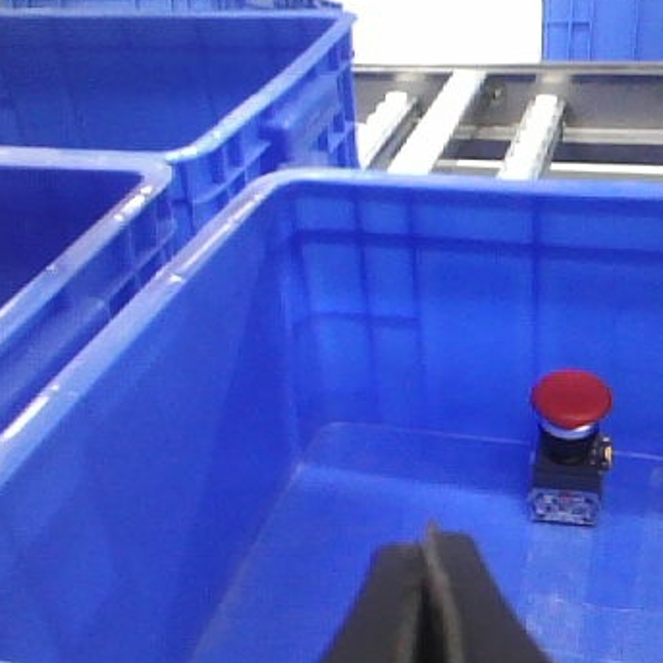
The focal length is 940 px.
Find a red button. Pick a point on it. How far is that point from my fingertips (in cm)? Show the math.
Where the fingertips would meet: pixel (425, 607), depth ≈ 11.7 cm
Red button: pixel (573, 399), depth ≈ 42.3 cm
Forward = object depth − fingertip depth = 42.3 − 11.7 = 30.6 cm
Right of the fingertips ≈ 6.8 cm
Down from the fingertips ≈ -1.0 cm
Straight-line distance = √(forward² + right² + down²) = √(30.6² + 6.8² + (-1.0)²) = 31.4 cm
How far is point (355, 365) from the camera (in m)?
0.503
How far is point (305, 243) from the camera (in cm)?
47.0
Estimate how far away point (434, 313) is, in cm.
47.2
